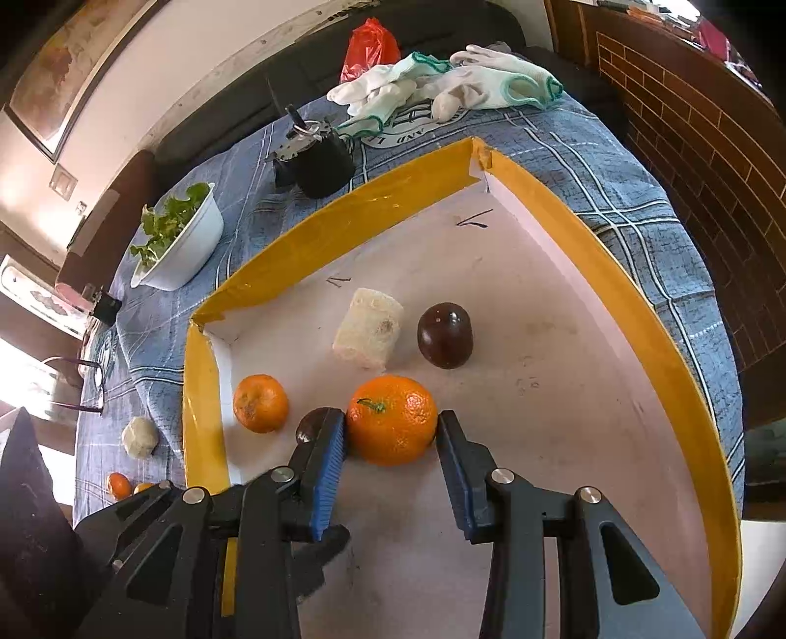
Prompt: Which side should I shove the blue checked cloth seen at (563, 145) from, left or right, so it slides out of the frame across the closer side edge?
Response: Left

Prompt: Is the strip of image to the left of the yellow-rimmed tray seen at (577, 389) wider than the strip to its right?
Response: Yes

